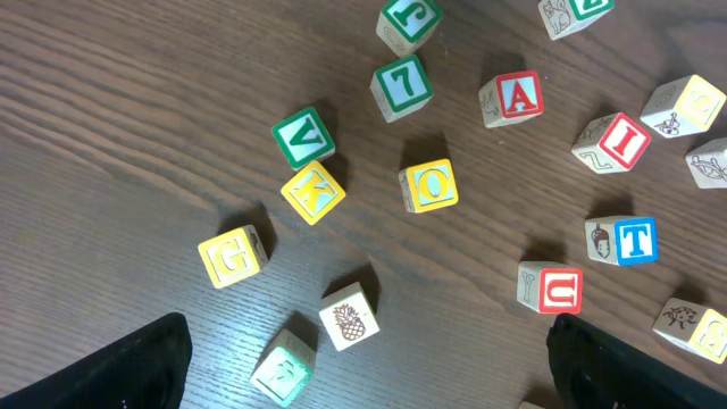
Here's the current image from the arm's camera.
To reach the yellow cube near x=314, y=193, the hand has to go left.
The forward offset of the pineapple block near x=347, y=312 from the gripper's fingertips along the approach axis is 4 inches.
Along the tool axis, the yellow cube near x=314, y=193 sits beyond the tool tip by 5 inches.
